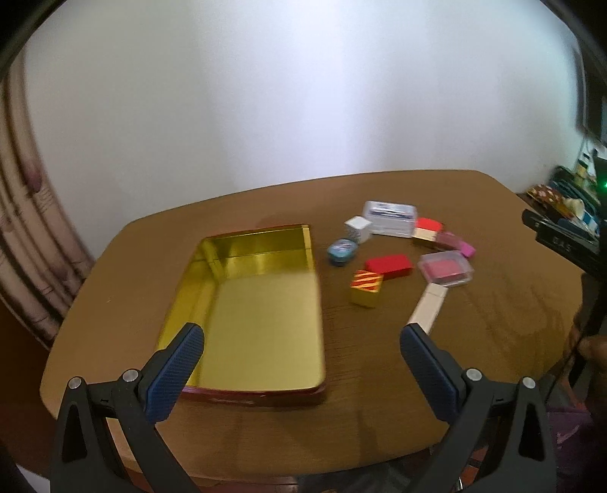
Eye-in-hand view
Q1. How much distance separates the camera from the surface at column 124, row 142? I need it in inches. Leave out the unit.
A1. 17.3

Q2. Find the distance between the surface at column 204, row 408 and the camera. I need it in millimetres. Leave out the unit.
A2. 200

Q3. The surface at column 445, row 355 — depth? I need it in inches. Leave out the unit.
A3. 2.8

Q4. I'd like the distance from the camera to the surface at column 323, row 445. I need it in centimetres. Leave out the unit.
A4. 16.5

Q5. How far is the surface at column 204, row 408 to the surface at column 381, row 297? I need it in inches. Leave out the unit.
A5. 9.8

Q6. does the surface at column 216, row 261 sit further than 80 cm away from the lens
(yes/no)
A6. No.

